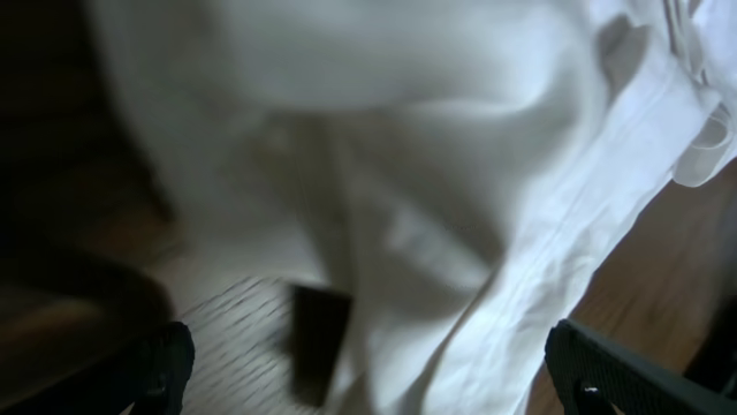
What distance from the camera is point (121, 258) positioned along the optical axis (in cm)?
9.4

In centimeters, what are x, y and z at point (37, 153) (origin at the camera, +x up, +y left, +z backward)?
(1.2, 7.3, -8.1)

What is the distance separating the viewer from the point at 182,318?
0.344ft

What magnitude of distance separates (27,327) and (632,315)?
1.138 feet

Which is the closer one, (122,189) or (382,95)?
(122,189)

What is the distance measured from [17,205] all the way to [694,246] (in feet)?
1.459

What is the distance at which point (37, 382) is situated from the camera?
0.089 metres

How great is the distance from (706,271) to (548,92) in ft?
1.100

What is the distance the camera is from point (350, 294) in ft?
0.434

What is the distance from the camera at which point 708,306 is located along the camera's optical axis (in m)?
0.393

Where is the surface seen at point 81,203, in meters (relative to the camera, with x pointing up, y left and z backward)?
(0.001, 0.068, -0.087)

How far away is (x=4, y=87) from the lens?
3.01 inches

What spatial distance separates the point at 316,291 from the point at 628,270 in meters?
0.242

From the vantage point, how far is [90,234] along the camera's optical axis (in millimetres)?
89

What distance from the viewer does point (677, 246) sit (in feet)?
1.008

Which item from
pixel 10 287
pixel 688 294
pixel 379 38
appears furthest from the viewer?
pixel 688 294

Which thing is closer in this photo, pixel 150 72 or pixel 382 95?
pixel 150 72

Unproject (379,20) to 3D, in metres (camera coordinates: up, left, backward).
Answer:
(0.060, -0.003, -0.118)

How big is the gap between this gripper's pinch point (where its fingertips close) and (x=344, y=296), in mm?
40

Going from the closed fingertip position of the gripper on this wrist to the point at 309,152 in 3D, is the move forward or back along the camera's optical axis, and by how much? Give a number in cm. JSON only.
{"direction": "forward", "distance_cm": 2.0}

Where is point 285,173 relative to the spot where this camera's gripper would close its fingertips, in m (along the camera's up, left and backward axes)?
(0.044, 0.025, -0.018)

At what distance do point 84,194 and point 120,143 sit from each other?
14 mm

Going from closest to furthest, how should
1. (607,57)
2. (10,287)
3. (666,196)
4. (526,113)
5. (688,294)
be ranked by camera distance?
(10,287) < (526,113) < (607,57) < (666,196) < (688,294)

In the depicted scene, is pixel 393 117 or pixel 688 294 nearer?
pixel 393 117

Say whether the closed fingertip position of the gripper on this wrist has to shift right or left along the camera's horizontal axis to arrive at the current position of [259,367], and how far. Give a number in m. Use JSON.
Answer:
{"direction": "left", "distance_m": 0.035}

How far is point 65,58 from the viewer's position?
0.081m
